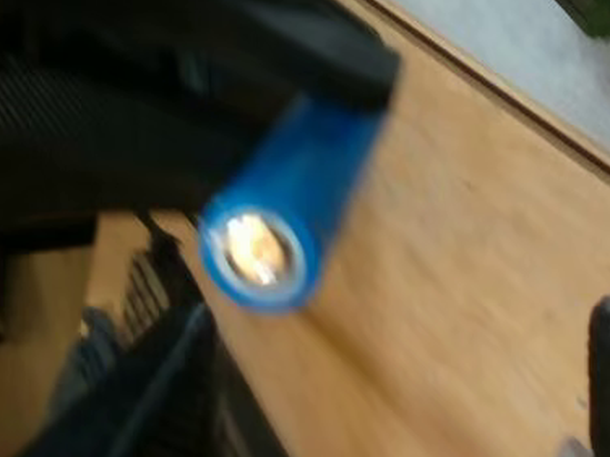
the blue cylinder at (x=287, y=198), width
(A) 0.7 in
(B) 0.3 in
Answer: (A) 0.7 in
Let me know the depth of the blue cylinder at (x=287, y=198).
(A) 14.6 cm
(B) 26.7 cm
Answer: (A) 14.6 cm
